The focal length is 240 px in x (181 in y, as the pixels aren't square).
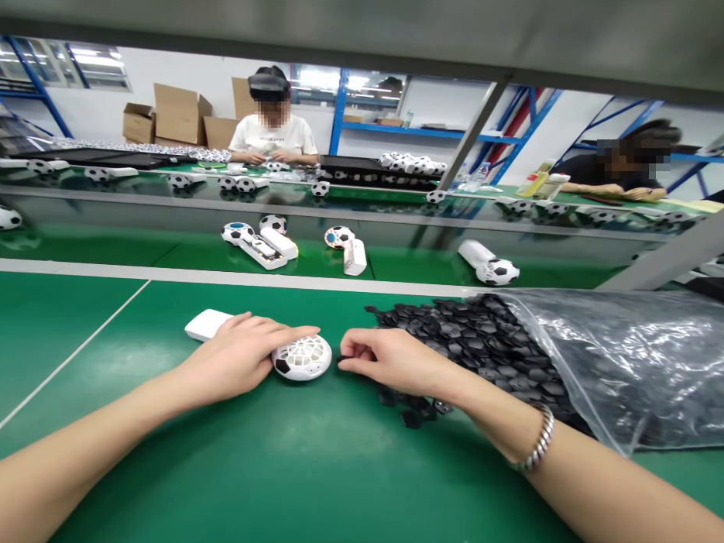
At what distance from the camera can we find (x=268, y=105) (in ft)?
3.286

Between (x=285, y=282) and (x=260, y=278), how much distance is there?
4.4cm

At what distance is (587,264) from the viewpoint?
709 millimetres

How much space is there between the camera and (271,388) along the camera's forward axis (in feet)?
0.812

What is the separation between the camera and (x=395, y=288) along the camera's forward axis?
0.418 m

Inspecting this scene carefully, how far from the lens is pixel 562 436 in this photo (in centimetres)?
20.9

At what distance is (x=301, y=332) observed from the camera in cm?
24.5

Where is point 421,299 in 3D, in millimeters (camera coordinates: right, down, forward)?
(95, 63, 430)

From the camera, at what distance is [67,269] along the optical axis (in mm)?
317

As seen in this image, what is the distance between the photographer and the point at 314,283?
390 millimetres

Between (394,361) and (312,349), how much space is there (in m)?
0.081

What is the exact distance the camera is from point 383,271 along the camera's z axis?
1418mm

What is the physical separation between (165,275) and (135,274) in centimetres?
4.9

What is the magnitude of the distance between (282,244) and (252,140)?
3.903 feet

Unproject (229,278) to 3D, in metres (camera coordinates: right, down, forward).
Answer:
(-0.218, 0.014, 0.367)

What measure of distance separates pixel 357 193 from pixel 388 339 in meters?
1.099

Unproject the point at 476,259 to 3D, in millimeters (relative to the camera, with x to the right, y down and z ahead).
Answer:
(229, -33, 554)
